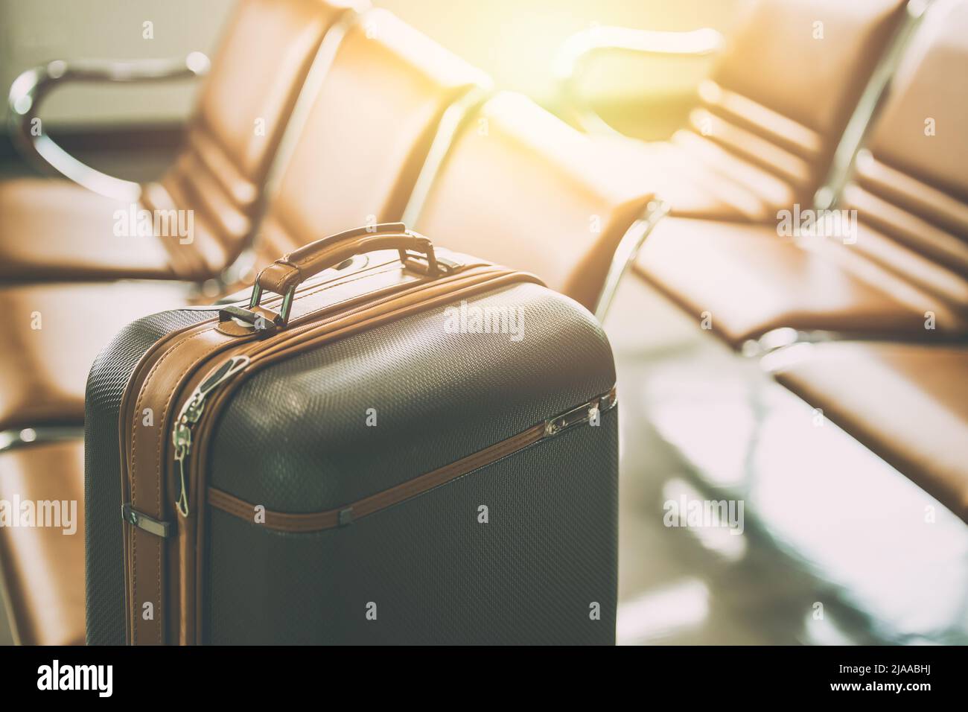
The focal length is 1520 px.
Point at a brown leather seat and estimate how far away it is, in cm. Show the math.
Position in the image: (781, 285)
Edge pixels: (639, 256), (967, 322)
Span in pixels = √((967 - 639)² + (322 - 256)²) = 335 px
Physical span ≈ 40.5 cm
Distance from the camera = focal length · physical span / span in pixels = 1520 · 40.5 / 335 = 183.8 cm
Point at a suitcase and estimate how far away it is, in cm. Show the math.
Position in the image: (357, 460)
Edge pixels: (86, 483), (616, 437)
Span in pixels = √((616 - 86)² + (483 - 437)²) = 532 px
Physical span ≈ 40.7 cm
Distance from the camera = focal length · physical span / span in pixels = 1520 · 40.7 / 532 = 116.3 cm
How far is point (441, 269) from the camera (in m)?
1.290
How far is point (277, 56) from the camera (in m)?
1.989
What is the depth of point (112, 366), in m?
1.183
